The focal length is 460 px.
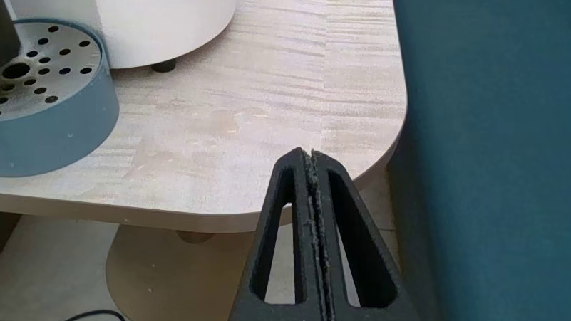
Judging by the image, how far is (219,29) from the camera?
15.71 inches

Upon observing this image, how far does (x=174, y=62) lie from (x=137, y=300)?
0.770 m

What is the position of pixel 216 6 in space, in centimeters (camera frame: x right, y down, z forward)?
(-5.8, -12.7, 38.4)

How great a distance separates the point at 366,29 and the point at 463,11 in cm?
67.7

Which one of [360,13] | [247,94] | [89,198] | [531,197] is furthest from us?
[531,197]

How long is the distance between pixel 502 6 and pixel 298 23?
2.504 feet

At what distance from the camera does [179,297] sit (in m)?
1.014

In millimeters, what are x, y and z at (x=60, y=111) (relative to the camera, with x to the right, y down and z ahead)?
(-138, -30, 278)

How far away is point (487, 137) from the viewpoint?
72.8 cm

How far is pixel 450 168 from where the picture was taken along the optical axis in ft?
2.236

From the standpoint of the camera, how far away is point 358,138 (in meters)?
0.320

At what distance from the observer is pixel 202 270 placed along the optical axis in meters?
1.060

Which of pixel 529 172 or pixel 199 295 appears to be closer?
pixel 529 172

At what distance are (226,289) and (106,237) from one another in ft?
1.074

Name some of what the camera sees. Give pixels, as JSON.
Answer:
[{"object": "cable", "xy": [96, 312]}]

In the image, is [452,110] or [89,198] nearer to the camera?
[89,198]

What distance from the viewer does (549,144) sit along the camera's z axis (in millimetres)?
719

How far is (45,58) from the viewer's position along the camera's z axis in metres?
0.315
